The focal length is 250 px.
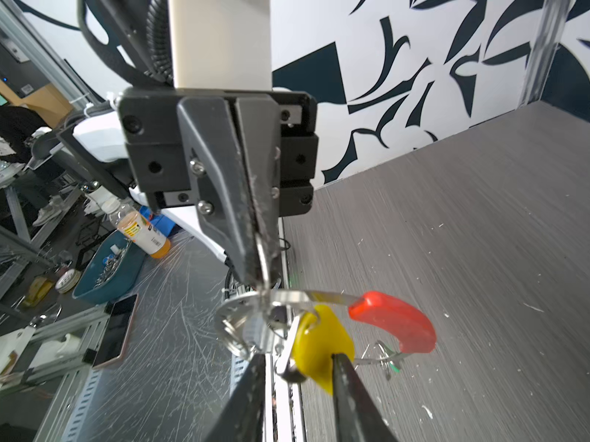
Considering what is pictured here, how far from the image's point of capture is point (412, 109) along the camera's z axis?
66.4 centimetres

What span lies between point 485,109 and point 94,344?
1.18 meters

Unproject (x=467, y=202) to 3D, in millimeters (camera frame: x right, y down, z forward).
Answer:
(360, -36, 508)

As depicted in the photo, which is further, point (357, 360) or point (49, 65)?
point (49, 65)

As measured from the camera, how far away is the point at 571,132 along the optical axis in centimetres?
52.6

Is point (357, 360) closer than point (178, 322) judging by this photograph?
Yes

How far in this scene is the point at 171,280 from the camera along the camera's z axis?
67.3cm

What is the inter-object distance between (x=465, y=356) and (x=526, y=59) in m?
0.70

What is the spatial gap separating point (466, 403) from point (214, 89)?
43.9 centimetres

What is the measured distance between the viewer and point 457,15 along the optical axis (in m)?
0.54

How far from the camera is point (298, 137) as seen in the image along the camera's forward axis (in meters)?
0.15

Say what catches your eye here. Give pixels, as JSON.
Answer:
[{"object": "red curved segment", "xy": [395, 320]}, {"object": "yellow key", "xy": [322, 344]}]

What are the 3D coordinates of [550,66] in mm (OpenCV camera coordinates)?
(624, -354, 596)

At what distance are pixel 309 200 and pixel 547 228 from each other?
1.634 ft

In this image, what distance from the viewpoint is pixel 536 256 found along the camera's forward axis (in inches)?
15.72

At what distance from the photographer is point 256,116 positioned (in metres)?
0.11

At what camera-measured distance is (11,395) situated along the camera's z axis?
631 millimetres

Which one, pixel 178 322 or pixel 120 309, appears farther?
pixel 120 309
